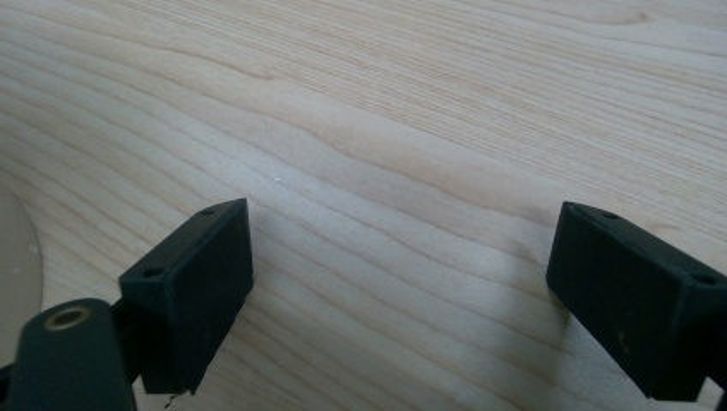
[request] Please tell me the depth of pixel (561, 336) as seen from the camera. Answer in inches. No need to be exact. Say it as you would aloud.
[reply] four inches
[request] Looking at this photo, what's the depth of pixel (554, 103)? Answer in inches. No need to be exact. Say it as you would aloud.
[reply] five inches
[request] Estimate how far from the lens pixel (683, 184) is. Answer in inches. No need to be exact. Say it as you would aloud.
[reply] four inches
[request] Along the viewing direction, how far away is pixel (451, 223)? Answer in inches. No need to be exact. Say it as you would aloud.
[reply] four inches
